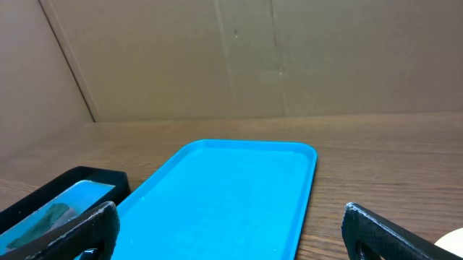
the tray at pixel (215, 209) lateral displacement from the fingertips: left: 2 centimeters
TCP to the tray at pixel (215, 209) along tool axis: 21 centimeters
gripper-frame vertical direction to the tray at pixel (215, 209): down
